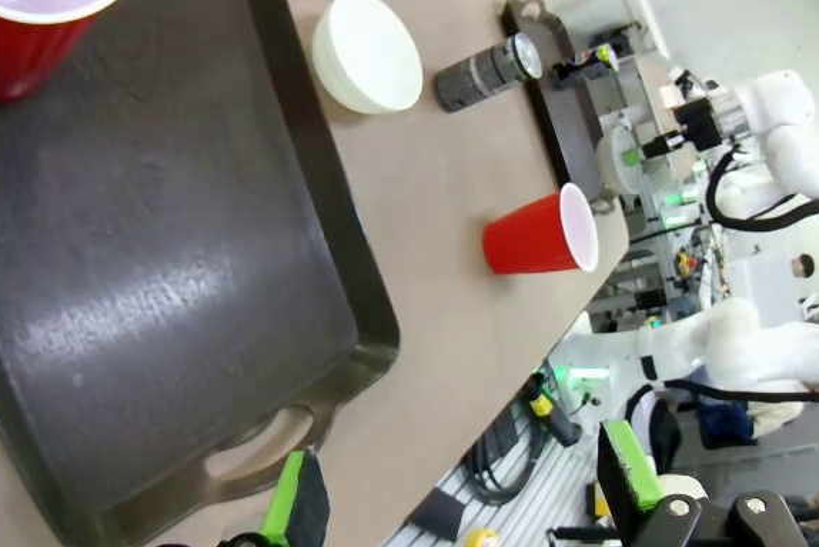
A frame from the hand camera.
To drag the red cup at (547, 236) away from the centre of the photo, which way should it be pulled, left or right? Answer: Right.
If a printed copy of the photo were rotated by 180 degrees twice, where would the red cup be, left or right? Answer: Right.
